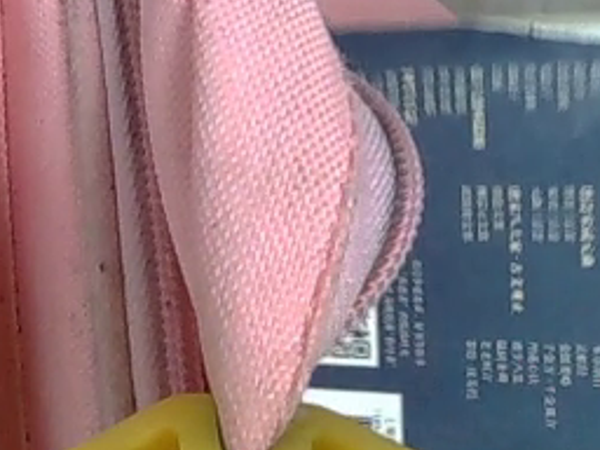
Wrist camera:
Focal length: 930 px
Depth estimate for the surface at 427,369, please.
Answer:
0.20 meters
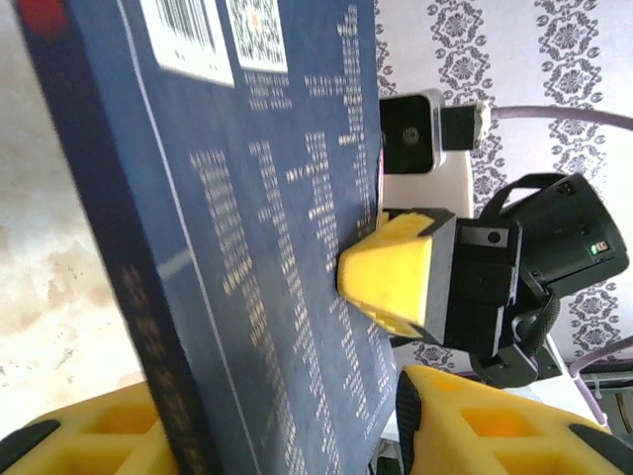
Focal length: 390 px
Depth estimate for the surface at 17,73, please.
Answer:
0.27 meters
